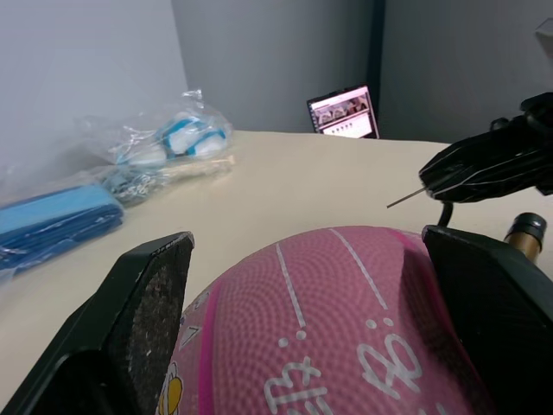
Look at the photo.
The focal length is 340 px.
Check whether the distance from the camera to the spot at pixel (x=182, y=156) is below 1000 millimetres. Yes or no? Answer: yes
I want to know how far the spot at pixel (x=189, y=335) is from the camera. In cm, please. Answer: 9.5
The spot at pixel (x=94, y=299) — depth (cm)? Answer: 6.2
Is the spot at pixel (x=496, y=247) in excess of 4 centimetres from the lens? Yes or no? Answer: yes
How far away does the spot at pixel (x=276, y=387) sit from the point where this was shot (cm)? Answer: 7.0
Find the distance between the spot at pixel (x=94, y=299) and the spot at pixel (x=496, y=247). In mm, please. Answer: 82
